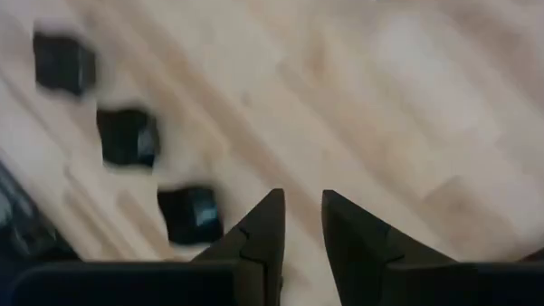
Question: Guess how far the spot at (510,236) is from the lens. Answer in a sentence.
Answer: In camera coordinates, the spot at (510,236) has a depth of 308 mm.

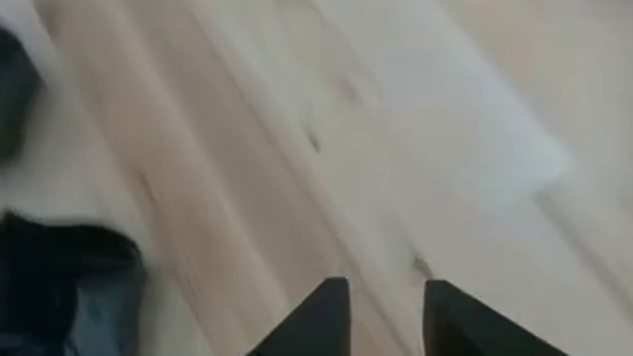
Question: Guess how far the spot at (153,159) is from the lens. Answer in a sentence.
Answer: In camera coordinates, the spot at (153,159) has a depth of 307 mm.

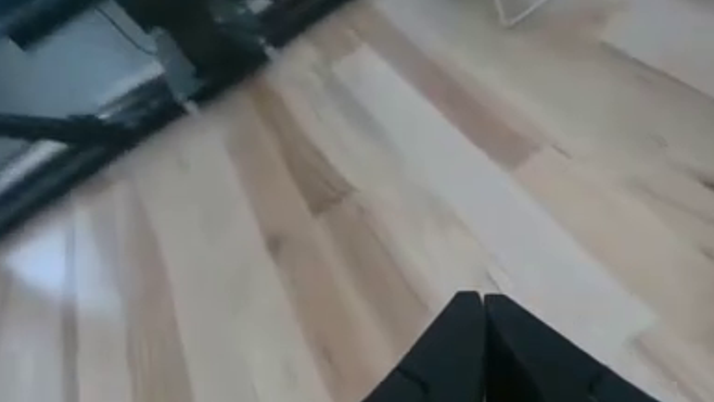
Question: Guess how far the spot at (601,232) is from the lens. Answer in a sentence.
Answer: In camera coordinates, the spot at (601,232) has a depth of 359 mm.

